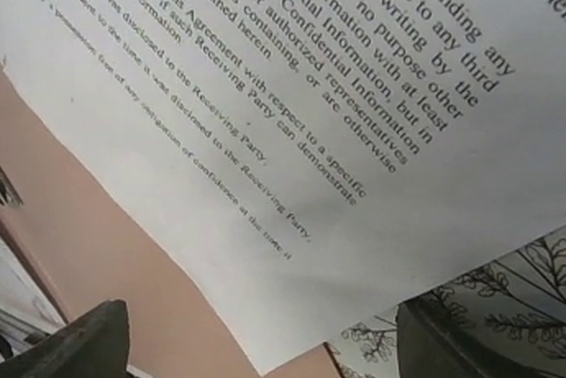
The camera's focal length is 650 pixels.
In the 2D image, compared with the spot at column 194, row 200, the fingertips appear lower.
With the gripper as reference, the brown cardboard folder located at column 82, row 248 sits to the left.
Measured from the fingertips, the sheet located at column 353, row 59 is 62 millimetres away.
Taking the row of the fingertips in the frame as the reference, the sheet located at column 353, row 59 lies above it.
